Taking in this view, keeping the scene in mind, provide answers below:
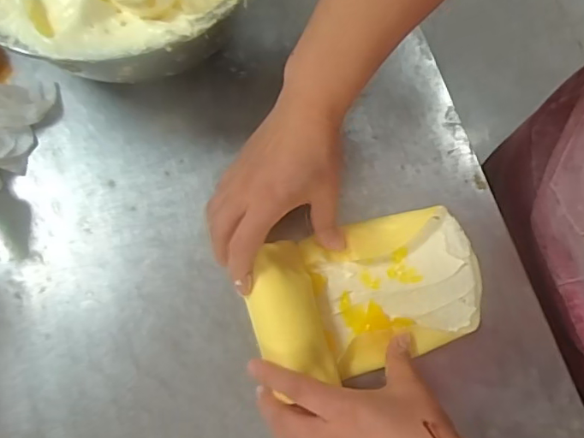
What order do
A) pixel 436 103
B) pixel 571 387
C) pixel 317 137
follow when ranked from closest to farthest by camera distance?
pixel 317 137 < pixel 571 387 < pixel 436 103

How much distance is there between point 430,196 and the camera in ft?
1.425

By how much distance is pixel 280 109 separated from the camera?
1.186 ft

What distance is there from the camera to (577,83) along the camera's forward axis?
1.518 ft

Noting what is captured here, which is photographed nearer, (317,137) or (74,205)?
(317,137)

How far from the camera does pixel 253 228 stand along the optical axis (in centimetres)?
36.0

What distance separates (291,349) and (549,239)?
0.272 meters

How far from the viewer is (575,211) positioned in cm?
41.7

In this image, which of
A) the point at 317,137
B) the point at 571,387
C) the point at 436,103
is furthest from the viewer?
the point at 436,103

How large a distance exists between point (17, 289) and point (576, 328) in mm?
482

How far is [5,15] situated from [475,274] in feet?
1.282

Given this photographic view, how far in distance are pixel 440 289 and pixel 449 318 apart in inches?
0.92

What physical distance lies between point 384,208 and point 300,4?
8.22 inches

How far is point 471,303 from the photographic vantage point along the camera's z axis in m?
0.409

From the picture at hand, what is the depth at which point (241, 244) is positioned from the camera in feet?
1.189

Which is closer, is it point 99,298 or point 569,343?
point 99,298

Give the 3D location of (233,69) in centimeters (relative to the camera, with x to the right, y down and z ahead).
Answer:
(-5.2, -13.2, 45.6)

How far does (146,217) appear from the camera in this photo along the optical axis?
0.424 meters

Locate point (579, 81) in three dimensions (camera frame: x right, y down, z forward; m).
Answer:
(0.257, -0.123, 0.461)

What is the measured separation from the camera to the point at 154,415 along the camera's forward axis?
15.18 inches

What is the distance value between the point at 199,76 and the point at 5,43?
15.7 cm

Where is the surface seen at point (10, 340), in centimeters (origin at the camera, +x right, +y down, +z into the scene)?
(-21.6, 9.3, 39.6)
